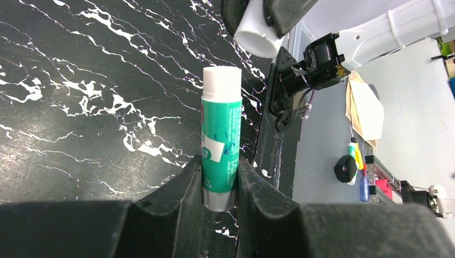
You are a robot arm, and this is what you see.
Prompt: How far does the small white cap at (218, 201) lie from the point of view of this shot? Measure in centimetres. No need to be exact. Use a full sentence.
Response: The estimated depth of the small white cap at (218, 201) from the camera is 12 cm.

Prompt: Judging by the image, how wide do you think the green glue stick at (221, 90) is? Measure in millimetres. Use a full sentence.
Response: Side to side, the width of the green glue stick at (221, 90) is about 19 mm.

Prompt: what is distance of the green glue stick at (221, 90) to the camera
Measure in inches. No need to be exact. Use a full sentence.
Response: The green glue stick at (221, 90) appears at a camera distance of 4 in.

